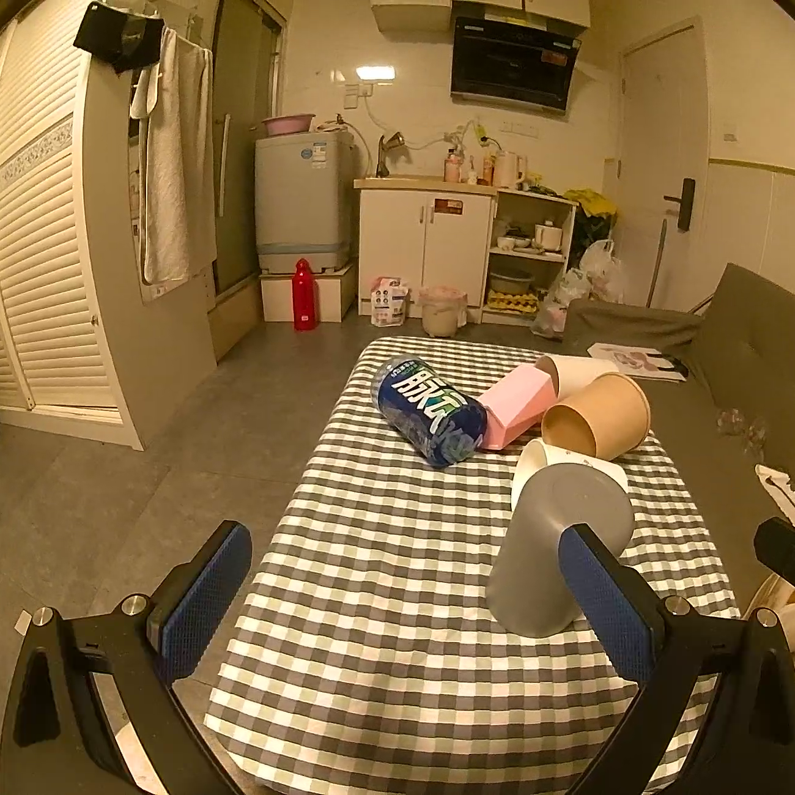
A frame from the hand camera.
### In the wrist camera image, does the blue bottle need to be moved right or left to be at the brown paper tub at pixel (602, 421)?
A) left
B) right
B

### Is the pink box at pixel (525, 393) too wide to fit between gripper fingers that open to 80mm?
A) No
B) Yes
A

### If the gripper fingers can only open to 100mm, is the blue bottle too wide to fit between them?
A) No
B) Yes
A

